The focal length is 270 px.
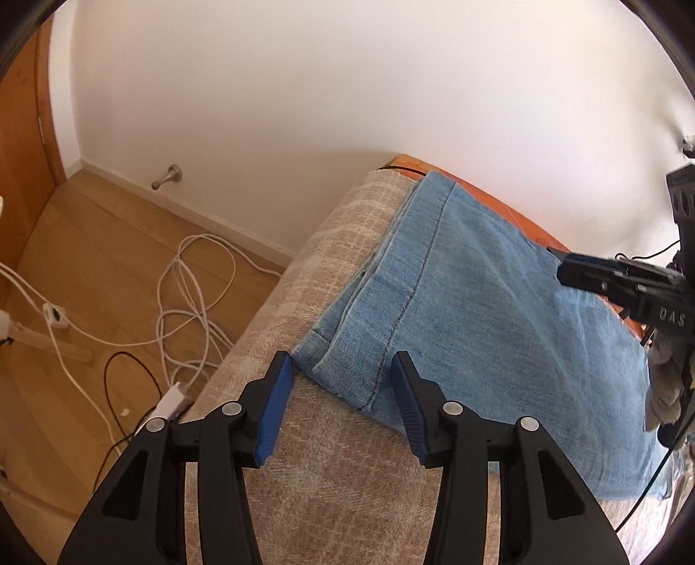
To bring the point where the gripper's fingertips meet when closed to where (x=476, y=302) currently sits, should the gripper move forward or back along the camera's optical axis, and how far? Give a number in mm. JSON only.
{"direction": "forward", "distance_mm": 27}

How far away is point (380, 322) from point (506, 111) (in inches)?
13.39

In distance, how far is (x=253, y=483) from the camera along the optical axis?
0.273 feet

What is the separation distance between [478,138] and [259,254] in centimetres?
51.4

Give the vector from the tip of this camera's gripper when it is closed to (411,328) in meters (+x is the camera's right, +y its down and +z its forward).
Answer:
(0.035, -0.013, 0.005)

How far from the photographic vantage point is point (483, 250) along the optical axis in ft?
0.630

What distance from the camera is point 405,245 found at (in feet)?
0.568

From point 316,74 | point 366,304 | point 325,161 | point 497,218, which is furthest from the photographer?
point 325,161

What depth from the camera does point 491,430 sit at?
0.064m

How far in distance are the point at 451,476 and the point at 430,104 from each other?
1.274ft

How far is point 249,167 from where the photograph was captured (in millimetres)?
457

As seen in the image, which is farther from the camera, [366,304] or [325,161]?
[325,161]

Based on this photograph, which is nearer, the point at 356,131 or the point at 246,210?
the point at 356,131

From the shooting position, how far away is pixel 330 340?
123 mm

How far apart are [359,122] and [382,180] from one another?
0.566 feet

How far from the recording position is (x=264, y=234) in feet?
1.889

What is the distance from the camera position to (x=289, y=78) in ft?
1.023

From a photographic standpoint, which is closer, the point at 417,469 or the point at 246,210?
the point at 417,469

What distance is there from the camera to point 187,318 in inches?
18.55

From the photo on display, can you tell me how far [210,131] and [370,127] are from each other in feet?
1.060

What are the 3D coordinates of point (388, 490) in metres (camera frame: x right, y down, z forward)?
(0.020, 0.089, 0.092)

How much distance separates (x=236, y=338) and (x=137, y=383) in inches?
8.91

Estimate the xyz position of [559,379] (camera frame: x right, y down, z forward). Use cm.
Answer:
(14.6, 6.2, 12.9)

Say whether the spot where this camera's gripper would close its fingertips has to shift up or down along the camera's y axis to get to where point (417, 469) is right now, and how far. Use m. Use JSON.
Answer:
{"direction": "down", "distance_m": 0.049}

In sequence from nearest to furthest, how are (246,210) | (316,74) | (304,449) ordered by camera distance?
(304,449)
(316,74)
(246,210)

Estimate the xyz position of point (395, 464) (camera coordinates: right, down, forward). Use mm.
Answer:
(23, 80, 100)

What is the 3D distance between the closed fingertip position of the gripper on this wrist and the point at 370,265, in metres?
0.057
